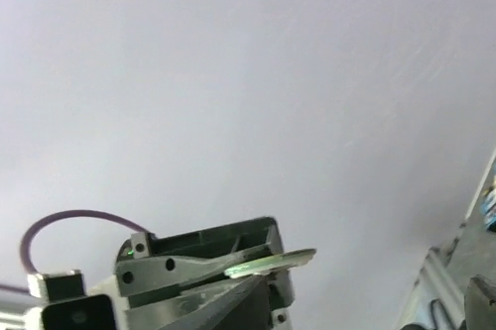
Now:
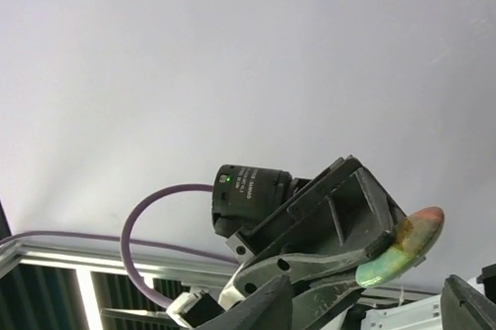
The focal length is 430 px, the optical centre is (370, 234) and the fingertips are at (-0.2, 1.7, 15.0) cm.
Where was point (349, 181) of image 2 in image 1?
[260, 232]
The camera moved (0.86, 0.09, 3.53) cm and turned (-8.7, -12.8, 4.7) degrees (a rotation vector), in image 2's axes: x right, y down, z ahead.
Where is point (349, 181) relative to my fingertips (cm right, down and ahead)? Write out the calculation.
Match in image 1: (260, 232)
Lens distortion: small
Without the rotation = (260, 232) rotated by (8.7, 12.8, -4.7) degrees = (355, 172)
Disparity in y = 172 - 181 = -9 px, too small to triangulate
Estimated depth ≈ 23.7 cm
Right of the camera = (x - centre x) · depth / focal length = (349 - 370) · 23.7 / 430 = -1.2 cm
Down from the camera = (y - centre y) · depth / focal length = (181 - 234) · 23.7 / 430 = -2.9 cm
Offset = (right, down, depth) - fingertips = (-1.2, -2.9, 23.7) - (-0.2, 1.7, 15.0) = (-1.0, -4.6, 8.7) cm
Would the fingertips close on that exact spot? no
